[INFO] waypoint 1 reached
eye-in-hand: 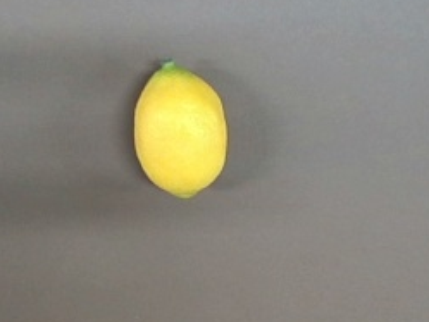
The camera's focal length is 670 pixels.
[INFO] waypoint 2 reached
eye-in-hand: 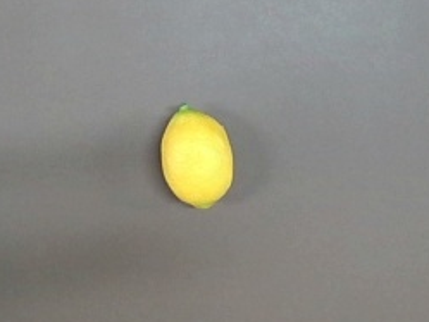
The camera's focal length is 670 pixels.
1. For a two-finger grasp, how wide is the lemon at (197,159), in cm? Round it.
6 cm
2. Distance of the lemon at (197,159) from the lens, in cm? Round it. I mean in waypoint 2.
55 cm
